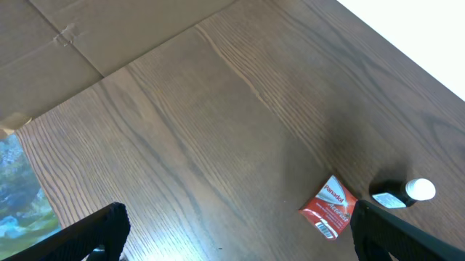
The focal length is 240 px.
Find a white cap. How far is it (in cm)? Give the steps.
Position in the image: (420, 188)
Opposite edges: (420, 178), (420, 200)
Span in the image = 200 - 178 = 22 px
Physical span ≈ 3.1 cm
Distance = focal length * physical span / span in the image = 240 * 3.1 / 22 = 33.8 cm
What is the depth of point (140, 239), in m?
0.41
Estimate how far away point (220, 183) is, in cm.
44.9
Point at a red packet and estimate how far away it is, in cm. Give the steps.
Position in the image: (328, 210)
Opposite edges: (316, 226), (348, 191)
Span in the image = sqrt((348 - 316)^2 + (226 - 191)^2) = 47 px
Physical span ≈ 8.4 cm
Distance = focal length * physical span / span in the image = 240 * 8.4 / 47 = 42.9 cm
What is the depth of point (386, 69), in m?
0.54
